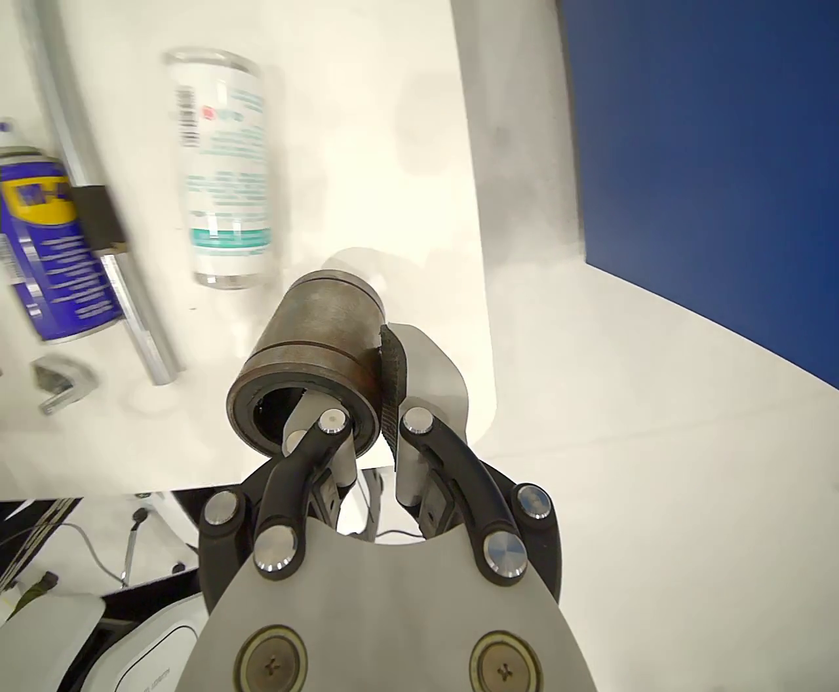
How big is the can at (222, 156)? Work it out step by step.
Actual size ≈ 9.5 cm
Edges: (210, 49), (238, 287)
Size in the image = √((238 − 210)² + (287 − 49)²) = 240 px
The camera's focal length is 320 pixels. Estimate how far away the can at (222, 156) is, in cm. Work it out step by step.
Depth = focal length × actual size ÷ size in the image = 320 × 9.5 ÷ 240 = 12.7 cm
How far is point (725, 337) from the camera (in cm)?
84.7
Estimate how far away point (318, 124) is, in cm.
15.2
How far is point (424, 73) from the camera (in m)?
0.140
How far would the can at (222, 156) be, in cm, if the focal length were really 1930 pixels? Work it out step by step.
Depth = focal length × actual size ÷ size in the image = 1930 × 9.5 ÷ 240 = 76.4 cm
